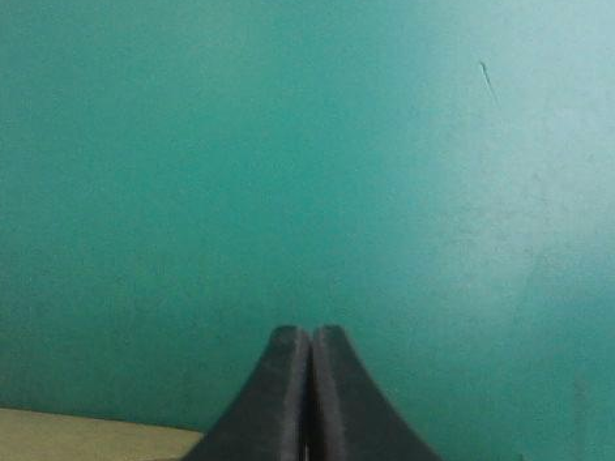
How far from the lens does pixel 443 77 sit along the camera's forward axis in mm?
293

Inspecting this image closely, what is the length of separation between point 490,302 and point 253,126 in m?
0.15

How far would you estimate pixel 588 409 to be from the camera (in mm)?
262

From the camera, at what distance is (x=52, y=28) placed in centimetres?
40.2

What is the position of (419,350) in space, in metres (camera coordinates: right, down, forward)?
(0.051, 0.054, 0.296)

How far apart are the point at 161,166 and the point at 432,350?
183mm

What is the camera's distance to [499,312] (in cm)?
27.9

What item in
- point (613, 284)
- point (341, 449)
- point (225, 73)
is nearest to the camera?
point (341, 449)

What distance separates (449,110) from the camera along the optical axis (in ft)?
0.96

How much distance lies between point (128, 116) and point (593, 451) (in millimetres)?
291

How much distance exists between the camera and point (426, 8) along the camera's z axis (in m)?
0.30

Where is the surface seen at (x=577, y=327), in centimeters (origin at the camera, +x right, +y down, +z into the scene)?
(10.9, 3.9, 26.4)

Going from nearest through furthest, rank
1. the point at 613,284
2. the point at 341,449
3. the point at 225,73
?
the point at 341,449 < the point at 613,284 < the point at 225,73

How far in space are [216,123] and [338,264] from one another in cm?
10.6

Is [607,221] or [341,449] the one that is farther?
[607,221]

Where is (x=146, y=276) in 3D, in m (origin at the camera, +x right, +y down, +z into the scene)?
(-0.091, 0.026, 0.368)

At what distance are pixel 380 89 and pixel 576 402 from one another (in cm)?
16.1

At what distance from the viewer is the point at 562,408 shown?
267 mm

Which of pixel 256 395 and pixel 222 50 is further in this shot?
pixel 222 50

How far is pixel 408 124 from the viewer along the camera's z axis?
30.1cm

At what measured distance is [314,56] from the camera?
326 millimetres

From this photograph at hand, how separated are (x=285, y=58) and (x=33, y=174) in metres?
0.18
